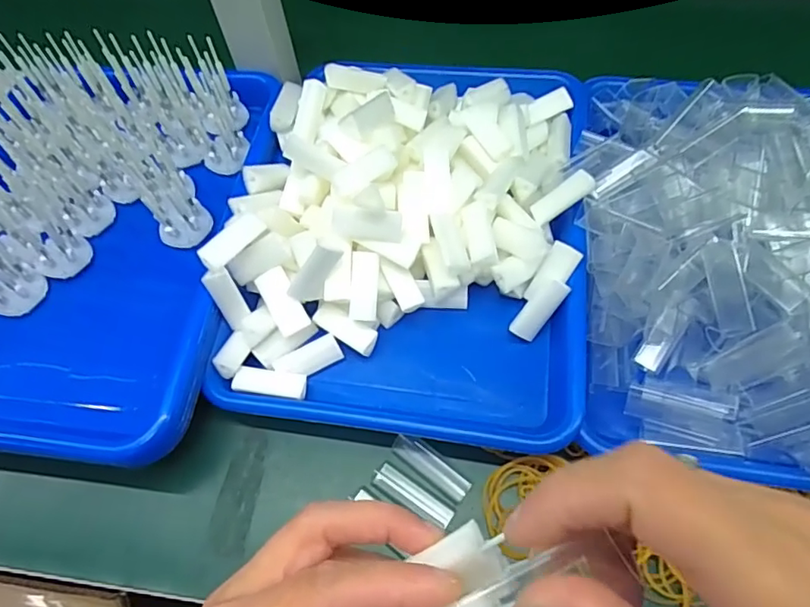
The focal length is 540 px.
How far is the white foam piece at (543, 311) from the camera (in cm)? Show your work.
Endpoints: (560, 281), (517, 337)
Physical span ≈ 4.8 cm
Apparent span = √((560 − 517)² + (337 − 281)²) = 71 px
Distance = focal length × physical span ÷ apparent span = 540 × 4.8 ÷ 71 = 36.5 cm
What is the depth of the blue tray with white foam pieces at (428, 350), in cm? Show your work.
Endpoints: (406, 65), (406, 434)
Physical span ≈ 26.9 cm
Apparent span = 434 − 65 = 369 px
Distance = focal length × physical span ÷ apparent span = 540 × 26.9 ÷ 369 = 39.4 cm
